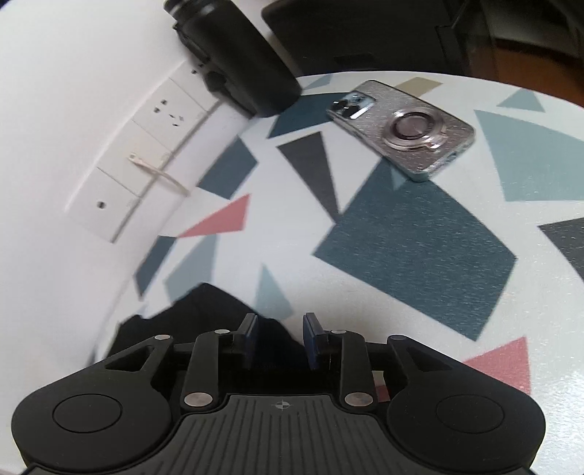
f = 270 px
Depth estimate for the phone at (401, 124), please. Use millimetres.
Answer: approximately 212 millimetres
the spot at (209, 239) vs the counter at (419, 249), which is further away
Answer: the spot at (209, 239)
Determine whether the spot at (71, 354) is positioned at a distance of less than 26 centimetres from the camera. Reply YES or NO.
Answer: NO
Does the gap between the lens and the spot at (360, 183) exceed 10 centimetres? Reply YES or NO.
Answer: YES
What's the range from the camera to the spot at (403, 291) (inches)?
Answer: approximately 6.5 inches
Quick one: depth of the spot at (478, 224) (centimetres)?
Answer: approximately 14.9 centimetres
